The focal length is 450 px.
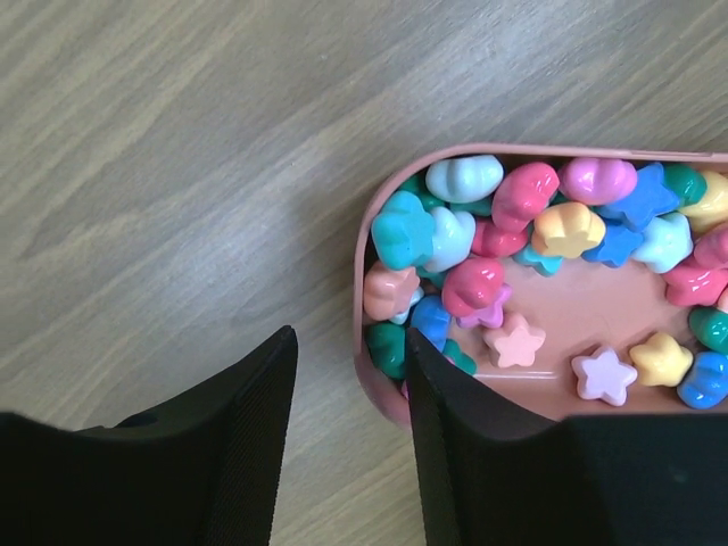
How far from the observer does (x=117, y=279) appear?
18.3 cm

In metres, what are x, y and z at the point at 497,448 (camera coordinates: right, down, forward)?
(0.013, 0.017, 0.045)

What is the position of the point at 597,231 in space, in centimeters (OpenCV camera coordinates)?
(7.7, -1.6, 14.8)

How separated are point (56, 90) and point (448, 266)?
6.27 inches

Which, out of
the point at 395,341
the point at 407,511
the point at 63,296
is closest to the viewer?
the point at 395,341

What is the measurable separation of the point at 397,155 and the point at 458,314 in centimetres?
6.6

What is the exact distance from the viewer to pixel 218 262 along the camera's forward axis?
0.600 feet

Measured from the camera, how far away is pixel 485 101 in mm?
170

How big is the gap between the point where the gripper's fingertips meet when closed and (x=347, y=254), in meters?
0.045

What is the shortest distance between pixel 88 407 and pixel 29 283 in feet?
0.196

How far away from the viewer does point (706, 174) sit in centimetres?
16.4

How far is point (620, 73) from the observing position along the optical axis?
168 mm

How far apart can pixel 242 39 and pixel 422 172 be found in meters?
0.084

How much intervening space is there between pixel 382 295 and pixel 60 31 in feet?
0.494

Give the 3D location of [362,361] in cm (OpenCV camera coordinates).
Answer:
(-0.2, 2.9, 15.4)

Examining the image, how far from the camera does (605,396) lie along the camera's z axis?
7.07 inches

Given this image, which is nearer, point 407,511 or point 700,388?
point 700,388

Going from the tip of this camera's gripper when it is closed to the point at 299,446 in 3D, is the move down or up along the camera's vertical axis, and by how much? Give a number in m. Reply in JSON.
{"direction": "down", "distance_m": 0.059}

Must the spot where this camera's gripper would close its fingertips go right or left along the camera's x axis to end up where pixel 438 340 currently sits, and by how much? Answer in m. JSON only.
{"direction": "right", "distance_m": 0.033}

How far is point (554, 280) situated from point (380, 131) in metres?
0.094

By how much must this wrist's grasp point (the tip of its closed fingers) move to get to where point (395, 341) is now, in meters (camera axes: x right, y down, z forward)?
(0.017, 0.005, 0.015)

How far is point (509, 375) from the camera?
0.653 ft

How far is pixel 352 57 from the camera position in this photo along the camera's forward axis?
165 mm

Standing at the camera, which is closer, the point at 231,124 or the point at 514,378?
the point at 231,124

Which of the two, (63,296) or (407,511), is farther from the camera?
(407,511)

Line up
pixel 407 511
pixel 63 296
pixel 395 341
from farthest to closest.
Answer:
1. pixel 407 511
2. pixel 63 296
3. pixel 395 341

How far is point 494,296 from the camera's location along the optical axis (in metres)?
0.153
